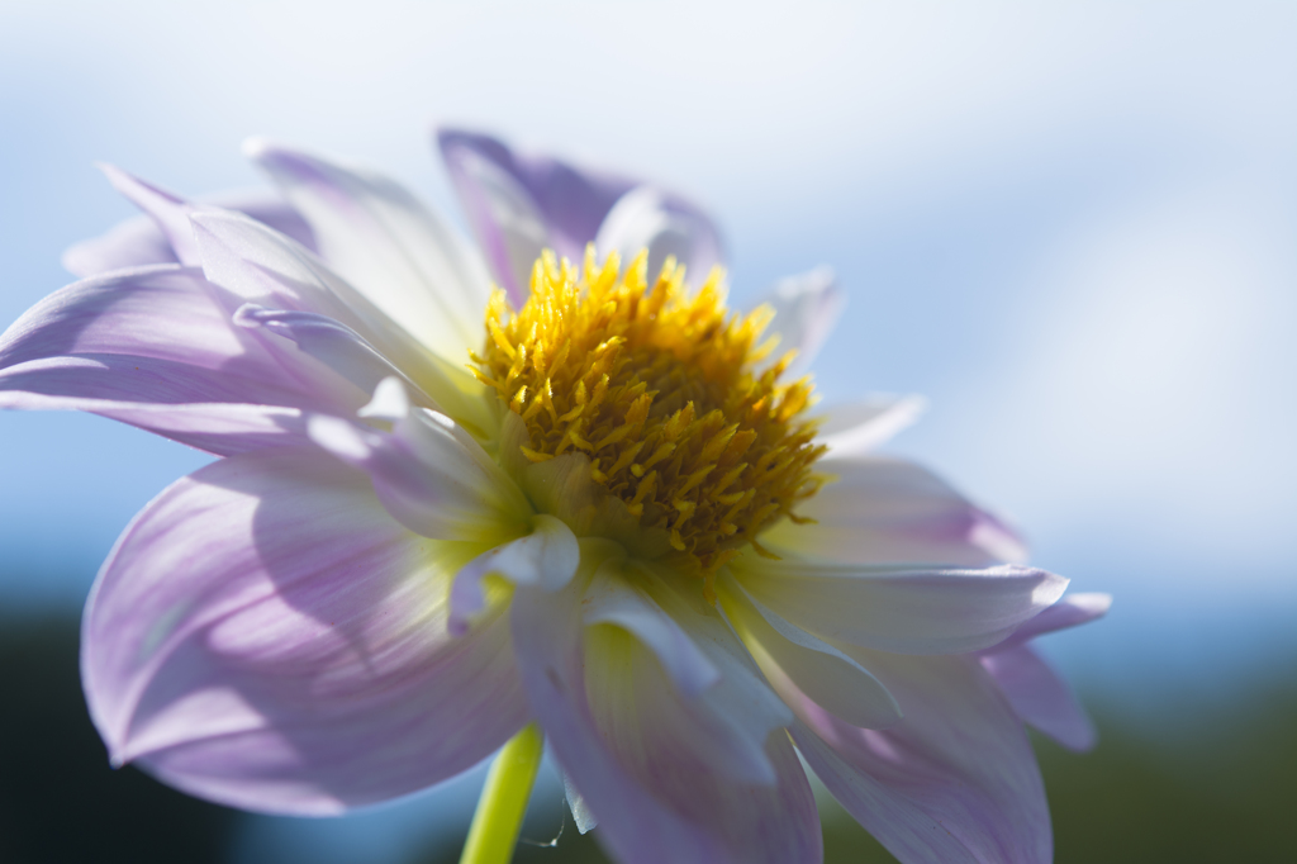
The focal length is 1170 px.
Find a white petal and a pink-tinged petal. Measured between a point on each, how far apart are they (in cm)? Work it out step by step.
White petal: pixel (903, 603), depth ~ 8.8 cm
Pink-tinged petal: pixel (288, 642), depth ~ 7.1 cm
Difference in the image plane ~ 4.1 cm
Depth difference = 8.8 - 7.1 = 1.7 cm
Distance = sqrt(difference in the image plane**2 + depth difference**2) = sqrt(4.1**2 + 1.7**2) = 4.4 cm
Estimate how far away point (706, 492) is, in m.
0.090
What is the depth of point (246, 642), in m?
0.070
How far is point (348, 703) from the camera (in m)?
0.070
